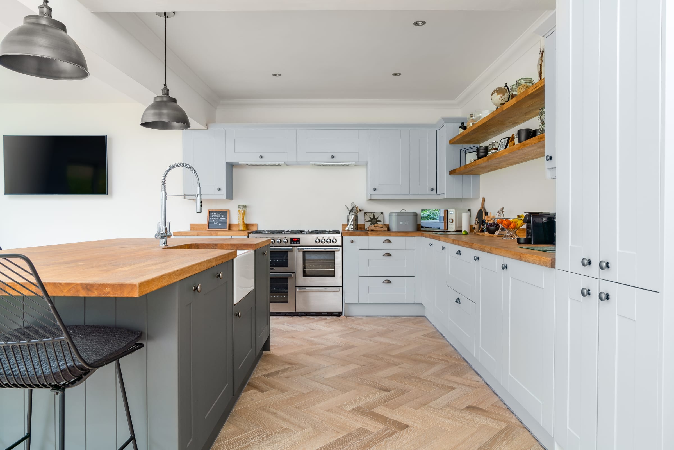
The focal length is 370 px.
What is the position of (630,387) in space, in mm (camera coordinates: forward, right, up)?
(1245, 978, -540)

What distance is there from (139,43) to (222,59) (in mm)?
742

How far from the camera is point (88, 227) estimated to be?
4785 mm

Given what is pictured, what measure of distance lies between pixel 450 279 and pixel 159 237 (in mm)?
2249

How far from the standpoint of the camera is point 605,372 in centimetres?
136

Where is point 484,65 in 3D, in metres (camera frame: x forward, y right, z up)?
(3.63, 1.44, 1.55)

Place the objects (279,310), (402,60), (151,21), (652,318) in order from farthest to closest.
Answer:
(279,310) → (402,60) → (151,21) → (652,318)

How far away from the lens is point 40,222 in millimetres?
4754

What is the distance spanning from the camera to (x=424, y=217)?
4711 millimetres

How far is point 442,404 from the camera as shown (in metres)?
2.20

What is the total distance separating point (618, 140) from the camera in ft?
4.26

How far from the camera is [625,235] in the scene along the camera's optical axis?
1271mm

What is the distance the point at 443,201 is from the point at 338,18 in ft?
8.77

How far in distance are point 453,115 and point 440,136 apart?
2.01 ft

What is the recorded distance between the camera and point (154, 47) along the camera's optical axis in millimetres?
3168

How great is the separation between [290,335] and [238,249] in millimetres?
1428

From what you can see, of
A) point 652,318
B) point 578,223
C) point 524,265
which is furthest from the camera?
point 524,265

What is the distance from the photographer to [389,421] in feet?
6.61

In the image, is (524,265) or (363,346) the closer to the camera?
(524,265)

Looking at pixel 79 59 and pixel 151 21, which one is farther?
pixel 151 21

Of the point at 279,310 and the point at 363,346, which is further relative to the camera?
the point at 279,310

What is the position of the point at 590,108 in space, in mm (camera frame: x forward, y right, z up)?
(1449, 983, 453)

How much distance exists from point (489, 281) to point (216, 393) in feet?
5.49
